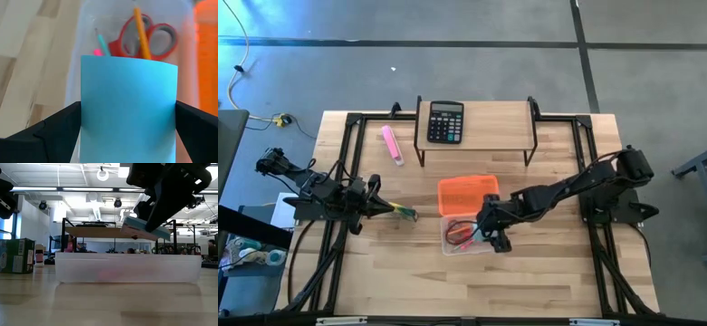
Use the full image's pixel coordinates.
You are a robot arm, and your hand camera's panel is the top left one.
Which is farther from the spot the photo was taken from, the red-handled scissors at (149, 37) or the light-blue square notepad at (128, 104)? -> the red-handled scissors
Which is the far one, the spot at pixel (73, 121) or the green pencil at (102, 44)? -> the green pencil at (102, 44)
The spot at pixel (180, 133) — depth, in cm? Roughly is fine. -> about 9 centimetres
